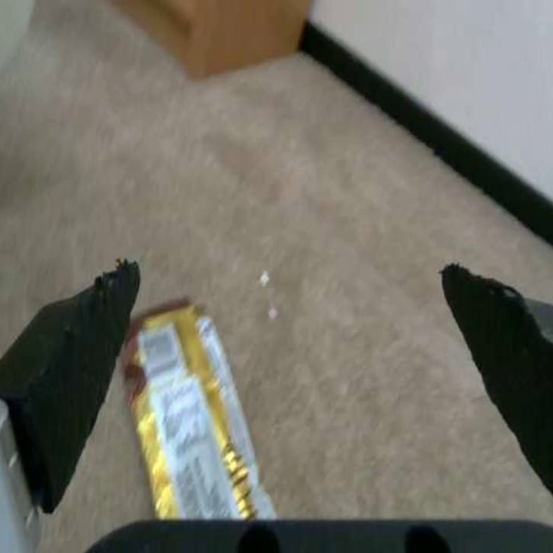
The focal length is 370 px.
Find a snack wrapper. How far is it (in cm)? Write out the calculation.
Pixel: (183, 400)
Endpoints: (138, 436), (240, 405)
Size in pixels = sqrt((240 - 138)^2 + (436 - 405)^2) = 107 px
Actual size ≈ 7.2 cm
Depth = focal length * actual size / size in pixels = 370 * 7.2 / 107 = 24.9 cm
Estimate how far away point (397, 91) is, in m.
0.687
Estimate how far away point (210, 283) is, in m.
0.336
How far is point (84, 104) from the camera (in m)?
0.420
